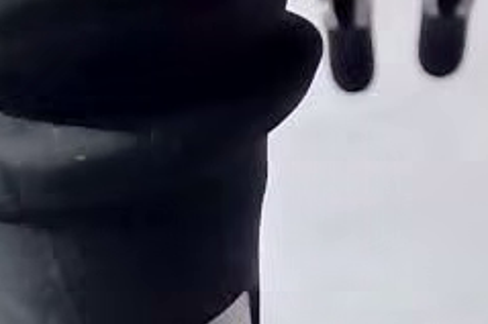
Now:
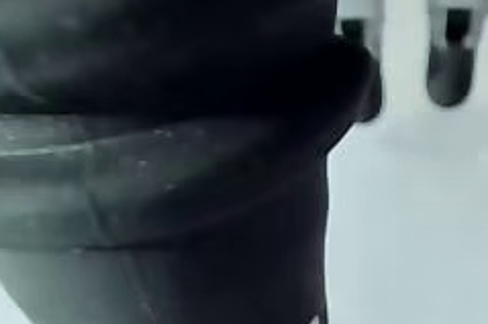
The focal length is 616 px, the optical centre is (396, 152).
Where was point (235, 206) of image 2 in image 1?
on the gripper
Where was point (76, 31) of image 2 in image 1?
on the gripper
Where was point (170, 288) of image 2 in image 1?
on the gripper
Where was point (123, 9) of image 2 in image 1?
on the gripper
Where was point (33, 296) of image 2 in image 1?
on the gripper
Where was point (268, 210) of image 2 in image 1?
on the gripper
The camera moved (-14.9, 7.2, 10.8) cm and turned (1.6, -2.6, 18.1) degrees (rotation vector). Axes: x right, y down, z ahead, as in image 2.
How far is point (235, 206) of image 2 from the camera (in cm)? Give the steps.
Match in image 1: it moves with the camera, so can't triangulate
Depth by eye ≈ 6.9 cm
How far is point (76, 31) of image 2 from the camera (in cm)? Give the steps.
Match in image 1: it moves with the camera, so can't triangulate
Depth by eye ≈ 5.4 cm
